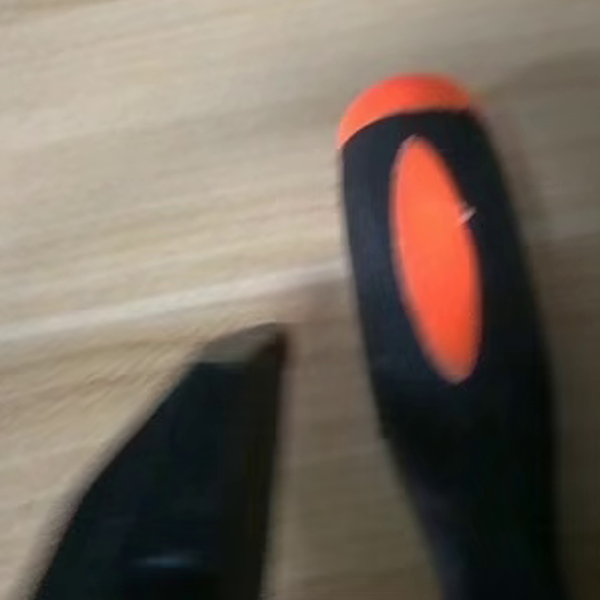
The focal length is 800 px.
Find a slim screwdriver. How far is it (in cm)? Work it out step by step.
Location: (443, 319)
Opposite edges: (382, 427), (549, 392)
Size in pixels = √((549 - 382)² + (427 - 392)²) = 171 px
Actual size ≈ 2.2 cm
Distance = focal length × actual size / size in pixels = 800 × 2.2 / 171 = 10.3 cm
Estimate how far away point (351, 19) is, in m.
0.146
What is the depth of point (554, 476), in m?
0.099
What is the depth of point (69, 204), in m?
0.139
